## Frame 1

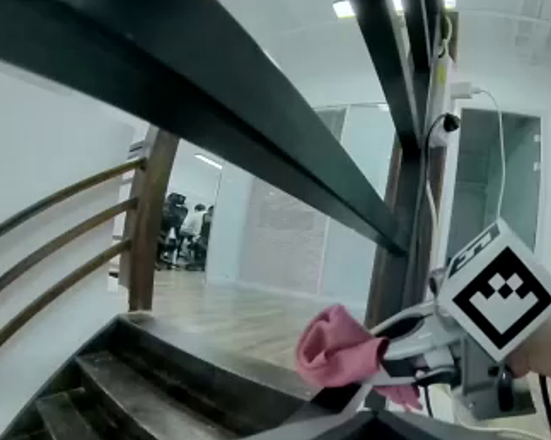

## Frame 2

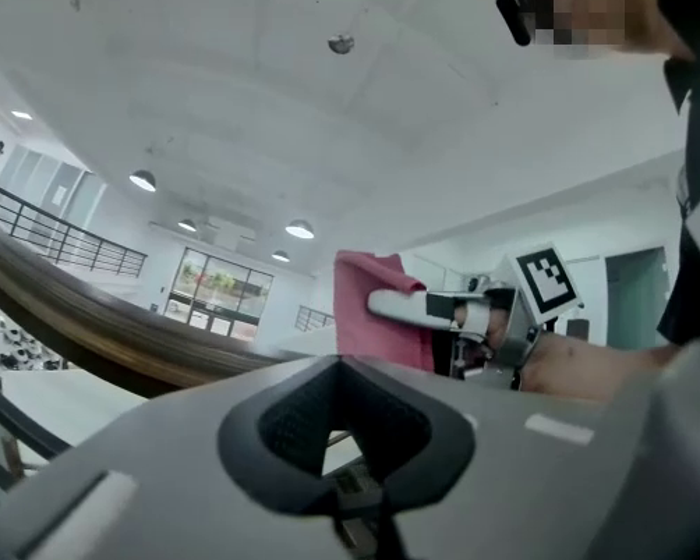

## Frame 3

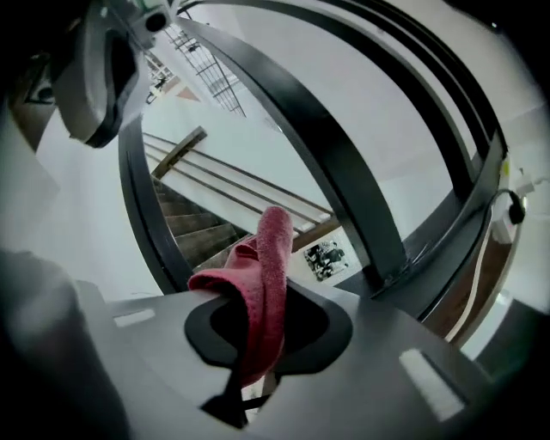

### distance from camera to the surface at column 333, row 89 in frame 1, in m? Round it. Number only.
3.1

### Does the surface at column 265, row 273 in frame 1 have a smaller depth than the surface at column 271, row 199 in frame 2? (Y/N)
Y

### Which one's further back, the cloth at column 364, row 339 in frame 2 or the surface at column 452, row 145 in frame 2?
surface at column 452, row 145 in frame 2

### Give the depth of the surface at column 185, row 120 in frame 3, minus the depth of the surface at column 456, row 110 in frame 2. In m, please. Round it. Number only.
-0.4

